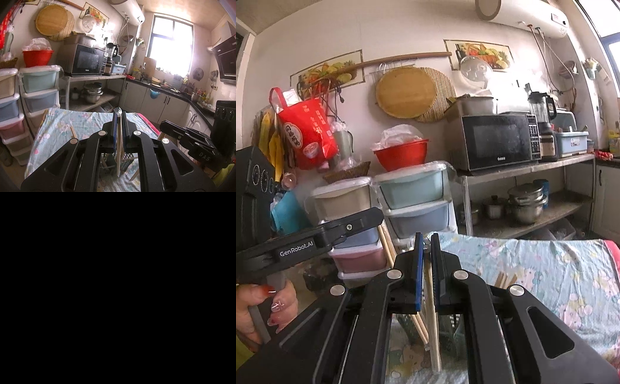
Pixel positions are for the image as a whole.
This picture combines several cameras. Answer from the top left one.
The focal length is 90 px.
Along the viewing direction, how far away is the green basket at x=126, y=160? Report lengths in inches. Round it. 9 inches
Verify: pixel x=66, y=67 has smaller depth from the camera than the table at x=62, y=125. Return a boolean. false
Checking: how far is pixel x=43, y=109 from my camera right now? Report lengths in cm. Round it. 53 centimetres
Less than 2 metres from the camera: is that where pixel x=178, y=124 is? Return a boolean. true
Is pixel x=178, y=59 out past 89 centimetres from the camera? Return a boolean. true
